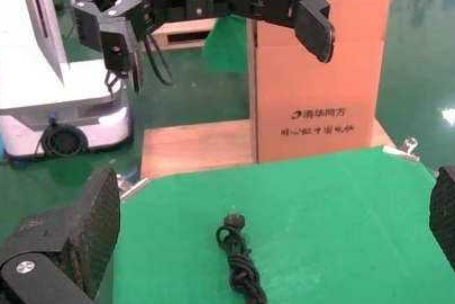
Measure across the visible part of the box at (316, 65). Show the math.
Physical size ≈ 38.4 cm
Endpoints: (250, 68), (381, 63)
Size in pixels = sqrt((381 - 250)^2 + (68 - 63)^2) = 131 px
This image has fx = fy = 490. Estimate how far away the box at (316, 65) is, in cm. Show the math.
Distance = focal length * physical size / size in pixels = 490 * 38.4 / 131 = 143.6 cm
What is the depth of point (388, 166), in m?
0.924
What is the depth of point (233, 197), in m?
0.870
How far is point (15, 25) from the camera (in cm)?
193.9
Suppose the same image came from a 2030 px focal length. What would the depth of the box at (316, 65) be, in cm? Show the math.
Distance = focal length * physical size / size in pixels = 2030 * 38.4 / 131 = 595.1 cm
